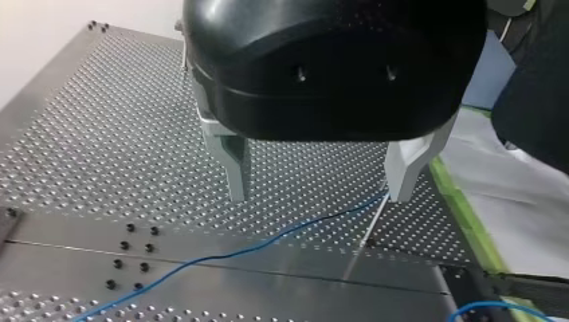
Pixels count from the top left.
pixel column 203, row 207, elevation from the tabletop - 0.0 inches
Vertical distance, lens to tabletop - 16.4 inches
